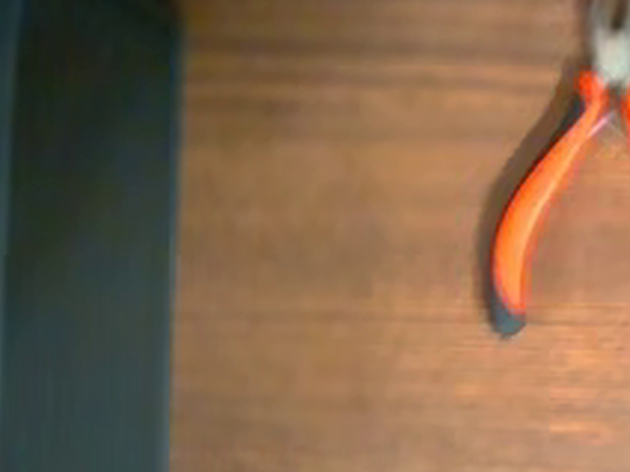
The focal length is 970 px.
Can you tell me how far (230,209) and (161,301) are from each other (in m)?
0.036

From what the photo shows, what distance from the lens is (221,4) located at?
1.090ft

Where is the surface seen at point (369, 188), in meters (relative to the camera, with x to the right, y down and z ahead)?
(0.019, -0.015, 0.313)

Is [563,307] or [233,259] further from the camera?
[233,259]

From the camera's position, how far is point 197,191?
1.085 feet

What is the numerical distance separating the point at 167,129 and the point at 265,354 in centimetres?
7.9

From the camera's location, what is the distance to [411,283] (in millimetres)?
307

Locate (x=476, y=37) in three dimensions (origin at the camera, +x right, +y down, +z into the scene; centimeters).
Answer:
(5.2, -6.4, 30.5)

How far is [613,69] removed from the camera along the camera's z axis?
0.922ft

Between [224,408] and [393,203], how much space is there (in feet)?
0.279

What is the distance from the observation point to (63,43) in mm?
276

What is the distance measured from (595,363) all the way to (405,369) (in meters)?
0.060

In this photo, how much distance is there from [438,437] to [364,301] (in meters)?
0.049

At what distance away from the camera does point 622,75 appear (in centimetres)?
28.0

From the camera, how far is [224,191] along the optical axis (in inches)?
12.91

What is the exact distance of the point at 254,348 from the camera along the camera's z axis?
1.055ft

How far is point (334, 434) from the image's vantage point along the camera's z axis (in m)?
0.312

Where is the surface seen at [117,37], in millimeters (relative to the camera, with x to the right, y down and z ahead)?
(-55, -58, 300)

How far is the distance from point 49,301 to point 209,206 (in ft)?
0.239
